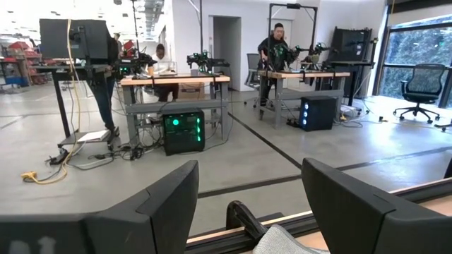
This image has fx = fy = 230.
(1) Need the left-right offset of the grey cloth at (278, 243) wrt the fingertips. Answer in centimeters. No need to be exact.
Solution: Right 5 cm
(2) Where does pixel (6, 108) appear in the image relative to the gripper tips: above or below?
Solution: Above
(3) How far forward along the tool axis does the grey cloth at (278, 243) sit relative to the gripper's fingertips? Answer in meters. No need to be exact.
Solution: Approx. 0.13 m
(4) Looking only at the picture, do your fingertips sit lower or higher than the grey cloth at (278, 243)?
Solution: Higher
